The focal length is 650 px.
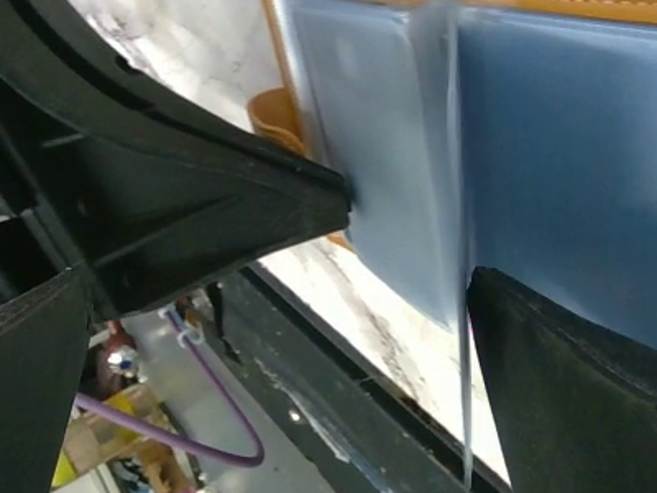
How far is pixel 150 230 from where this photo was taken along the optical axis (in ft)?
0.629

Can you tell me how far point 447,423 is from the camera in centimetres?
25.3

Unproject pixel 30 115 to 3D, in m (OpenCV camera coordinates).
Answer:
(-0.078, -0.034, 0.164)

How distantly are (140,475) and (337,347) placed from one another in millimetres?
2208

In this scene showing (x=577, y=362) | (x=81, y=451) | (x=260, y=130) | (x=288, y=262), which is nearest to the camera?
(x=577, y=362)

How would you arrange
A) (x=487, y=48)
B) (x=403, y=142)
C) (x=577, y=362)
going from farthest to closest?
(x=403, y=142) → (x=487, y=48) → (x=577, y=362)

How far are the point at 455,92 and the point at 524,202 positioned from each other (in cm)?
3.1

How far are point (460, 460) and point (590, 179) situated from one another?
0.576 feet

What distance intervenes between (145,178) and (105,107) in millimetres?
25

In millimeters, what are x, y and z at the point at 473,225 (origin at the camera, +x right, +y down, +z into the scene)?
(38, -6, 172)

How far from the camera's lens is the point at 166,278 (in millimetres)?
205

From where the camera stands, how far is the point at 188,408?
0.738 meters

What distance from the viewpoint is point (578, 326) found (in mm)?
104

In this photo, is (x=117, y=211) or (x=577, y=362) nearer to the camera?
(x=577, y=362)

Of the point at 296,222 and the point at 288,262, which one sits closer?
the point at 296,222

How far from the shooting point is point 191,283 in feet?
0.670

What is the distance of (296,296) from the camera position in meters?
0.343

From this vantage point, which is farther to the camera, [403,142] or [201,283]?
[201,283]

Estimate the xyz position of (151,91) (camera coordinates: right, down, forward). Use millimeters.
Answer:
(-53, -46, 188)

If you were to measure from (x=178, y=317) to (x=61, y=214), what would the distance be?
395 mm

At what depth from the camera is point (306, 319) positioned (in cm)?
34.8

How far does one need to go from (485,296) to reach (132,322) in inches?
28.34

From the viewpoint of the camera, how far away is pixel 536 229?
15.3 centimetres
